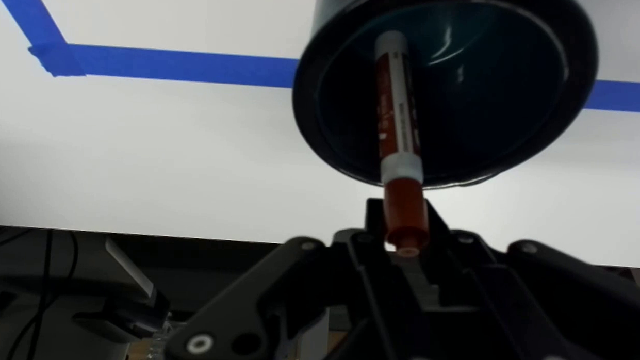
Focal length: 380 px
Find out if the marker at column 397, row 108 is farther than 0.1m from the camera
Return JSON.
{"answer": true}
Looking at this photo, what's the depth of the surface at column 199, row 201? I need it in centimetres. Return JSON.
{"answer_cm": 37.4}
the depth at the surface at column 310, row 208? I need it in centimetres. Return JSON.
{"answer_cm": 37.0}
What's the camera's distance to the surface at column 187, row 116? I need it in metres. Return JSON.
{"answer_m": 0.279}
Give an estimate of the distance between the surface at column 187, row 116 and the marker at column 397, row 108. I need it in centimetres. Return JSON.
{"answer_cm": 17.9}
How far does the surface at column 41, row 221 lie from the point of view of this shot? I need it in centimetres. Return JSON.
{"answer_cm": 42.9}
